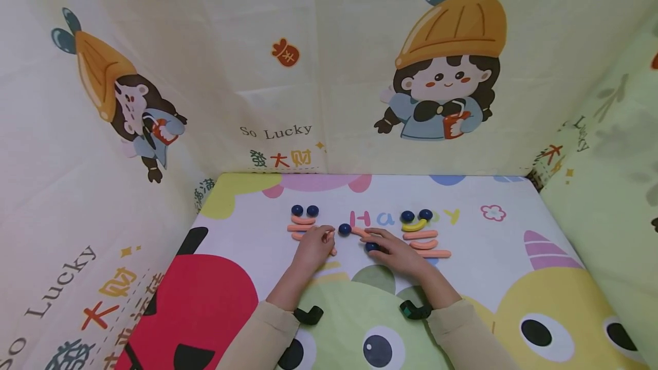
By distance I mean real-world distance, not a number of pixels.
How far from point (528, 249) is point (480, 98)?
41.9cm

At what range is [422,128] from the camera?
634 mm

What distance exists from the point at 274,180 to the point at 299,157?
13.0cm

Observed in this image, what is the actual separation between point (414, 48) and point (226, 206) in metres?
0.670

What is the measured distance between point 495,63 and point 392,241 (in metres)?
0.481

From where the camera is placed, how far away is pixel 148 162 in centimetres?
57.6

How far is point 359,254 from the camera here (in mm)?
596

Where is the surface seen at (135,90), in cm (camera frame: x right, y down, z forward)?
(-48.3, -26.0, 58.9)

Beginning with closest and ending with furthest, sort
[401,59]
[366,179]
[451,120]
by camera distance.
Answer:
[401,59]
[451,120]
[366,179]

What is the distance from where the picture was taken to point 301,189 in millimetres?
758

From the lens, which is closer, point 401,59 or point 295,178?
point 401,59

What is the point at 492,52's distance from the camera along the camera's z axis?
0.491 m

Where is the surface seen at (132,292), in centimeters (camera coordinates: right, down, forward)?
(-45.8, 28.0, 55.2)

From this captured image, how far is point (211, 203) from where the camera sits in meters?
0.747

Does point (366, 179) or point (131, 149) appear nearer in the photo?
point (131, 149)

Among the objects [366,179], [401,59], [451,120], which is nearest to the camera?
[401,59]

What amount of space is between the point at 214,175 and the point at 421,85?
29.71 inches

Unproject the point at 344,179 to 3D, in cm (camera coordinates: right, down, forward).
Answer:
(4.7, -1.9, 77.4)

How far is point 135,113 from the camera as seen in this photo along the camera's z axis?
0.570 metres

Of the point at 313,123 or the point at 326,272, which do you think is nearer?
the point at 326,272

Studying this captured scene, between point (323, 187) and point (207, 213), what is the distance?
36.2cm

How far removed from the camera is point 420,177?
0.759 meters

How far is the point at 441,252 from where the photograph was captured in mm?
572
